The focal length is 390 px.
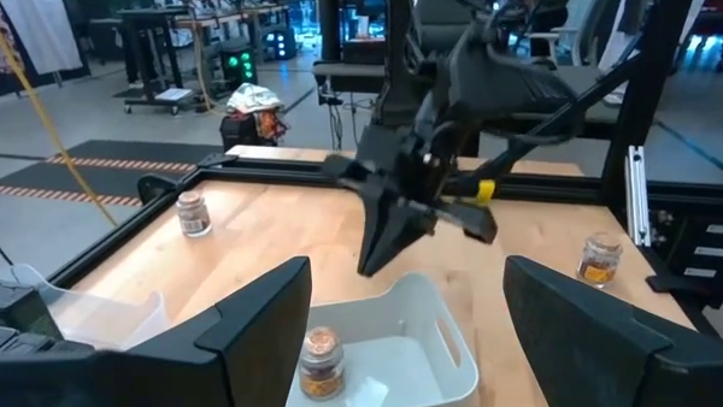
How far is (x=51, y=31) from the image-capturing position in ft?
16.638

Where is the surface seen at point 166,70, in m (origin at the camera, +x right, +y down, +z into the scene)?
(-2.315, -1.586, 4.690)

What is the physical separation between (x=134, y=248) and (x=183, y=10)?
14.965ft

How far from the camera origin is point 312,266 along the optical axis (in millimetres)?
513

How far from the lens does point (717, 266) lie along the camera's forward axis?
0.625 meters

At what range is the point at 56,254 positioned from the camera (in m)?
1.990

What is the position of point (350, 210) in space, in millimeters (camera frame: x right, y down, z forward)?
(-18, 11, 639)

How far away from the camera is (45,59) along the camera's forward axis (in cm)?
508.1

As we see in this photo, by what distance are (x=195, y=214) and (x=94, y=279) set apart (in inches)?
5.80

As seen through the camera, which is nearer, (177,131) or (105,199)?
(105,199)

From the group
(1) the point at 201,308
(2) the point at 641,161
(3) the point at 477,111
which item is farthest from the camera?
(2) the point at 641,161

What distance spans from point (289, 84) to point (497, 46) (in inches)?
182.31

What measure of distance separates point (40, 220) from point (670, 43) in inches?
114.51

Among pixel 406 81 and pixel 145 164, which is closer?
pixel 406 81

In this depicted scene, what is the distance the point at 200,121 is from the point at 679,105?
4.718 meters

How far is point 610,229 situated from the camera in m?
0.571

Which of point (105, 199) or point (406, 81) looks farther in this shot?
point (105, 199)

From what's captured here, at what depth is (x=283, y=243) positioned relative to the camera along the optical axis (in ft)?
1.836

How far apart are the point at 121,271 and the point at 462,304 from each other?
0.437m

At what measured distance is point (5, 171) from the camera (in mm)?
2938

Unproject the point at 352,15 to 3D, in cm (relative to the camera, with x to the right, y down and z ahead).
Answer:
(-2.1, -45.7, 95.3)

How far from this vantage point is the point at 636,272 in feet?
1.587

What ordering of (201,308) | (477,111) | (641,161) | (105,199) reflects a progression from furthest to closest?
(105,199), (641,161), (201,308), (477,111)
